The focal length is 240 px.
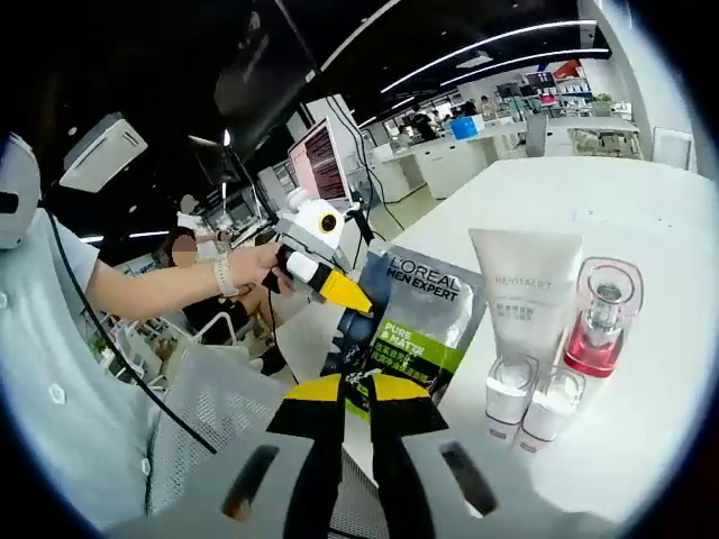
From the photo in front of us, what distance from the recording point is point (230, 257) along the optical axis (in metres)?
0.306

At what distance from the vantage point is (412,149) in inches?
117.48

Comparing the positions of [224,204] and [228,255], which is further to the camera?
[224,204]

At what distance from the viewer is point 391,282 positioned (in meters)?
0.191

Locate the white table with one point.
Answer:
(629,213)

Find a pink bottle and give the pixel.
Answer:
(600,318)

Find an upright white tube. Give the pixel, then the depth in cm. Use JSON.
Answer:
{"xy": [524, 294], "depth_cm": 9.7}

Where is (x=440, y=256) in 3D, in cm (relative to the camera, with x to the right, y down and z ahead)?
(16.7, -2.6, 45.2)

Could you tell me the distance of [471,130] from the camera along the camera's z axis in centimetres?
208.5

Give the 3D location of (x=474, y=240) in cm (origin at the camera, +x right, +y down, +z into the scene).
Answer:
(6.0, -1.5, 11.0)

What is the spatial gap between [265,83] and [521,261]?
1.997 feet

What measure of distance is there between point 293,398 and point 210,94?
10.619 ft

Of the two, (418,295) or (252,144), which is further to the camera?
(252,144)

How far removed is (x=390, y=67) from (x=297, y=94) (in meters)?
4.605

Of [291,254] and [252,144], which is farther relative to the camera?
[252,144]

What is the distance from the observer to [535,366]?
0.299 feet

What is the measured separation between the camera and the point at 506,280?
0.338ft

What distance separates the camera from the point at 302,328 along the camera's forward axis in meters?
0.454

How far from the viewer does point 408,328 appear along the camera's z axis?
0.581 ft

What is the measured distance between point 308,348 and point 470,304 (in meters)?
0.308
